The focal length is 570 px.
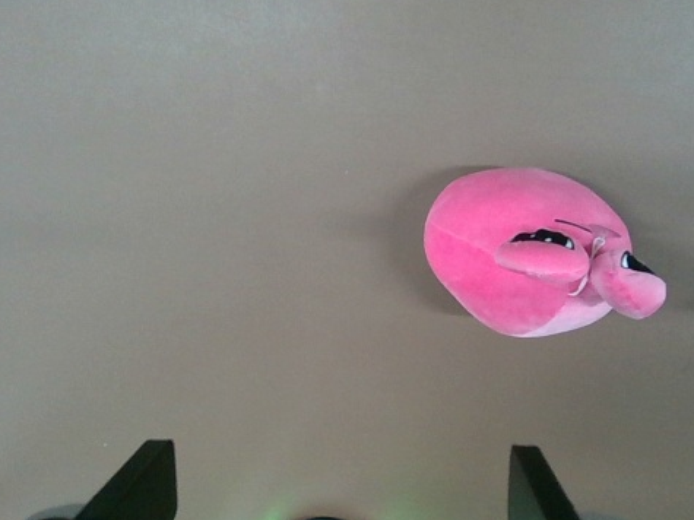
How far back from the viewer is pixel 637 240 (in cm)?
54.1

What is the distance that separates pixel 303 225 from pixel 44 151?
280 mm

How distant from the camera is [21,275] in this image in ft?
2.135

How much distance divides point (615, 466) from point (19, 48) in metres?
0.764

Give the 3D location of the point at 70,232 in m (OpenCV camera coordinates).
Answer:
(-0.297, -0.029, 0.626)

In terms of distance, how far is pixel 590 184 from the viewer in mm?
533

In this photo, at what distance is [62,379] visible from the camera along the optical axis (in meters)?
0.685

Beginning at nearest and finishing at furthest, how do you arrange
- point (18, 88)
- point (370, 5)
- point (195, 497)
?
point (370, 5) < point (18, 88) < point (195, 497)

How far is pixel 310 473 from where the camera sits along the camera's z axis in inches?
26.66

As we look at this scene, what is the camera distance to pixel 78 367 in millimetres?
677

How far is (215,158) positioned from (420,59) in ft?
0.733

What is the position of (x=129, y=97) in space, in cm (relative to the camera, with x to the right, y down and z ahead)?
(-21.5, -16.1, 57.2)

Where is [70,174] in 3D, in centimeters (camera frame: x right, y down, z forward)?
(-28.7, -8.9, 60.6)

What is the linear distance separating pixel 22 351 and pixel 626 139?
2.292ft

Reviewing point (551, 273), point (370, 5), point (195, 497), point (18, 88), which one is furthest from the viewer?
point (195, 497)

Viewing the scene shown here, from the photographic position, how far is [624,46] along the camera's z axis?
49.3cm

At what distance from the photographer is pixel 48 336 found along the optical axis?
67.0 cm

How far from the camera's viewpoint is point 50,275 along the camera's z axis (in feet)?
2.118

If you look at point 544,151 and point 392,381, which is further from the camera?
point 392,381

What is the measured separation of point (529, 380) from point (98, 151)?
0.512m

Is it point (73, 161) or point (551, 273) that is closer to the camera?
point (551, 273)

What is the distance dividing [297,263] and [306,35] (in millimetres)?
224

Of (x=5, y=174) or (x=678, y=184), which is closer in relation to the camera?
(x=678, y=184)
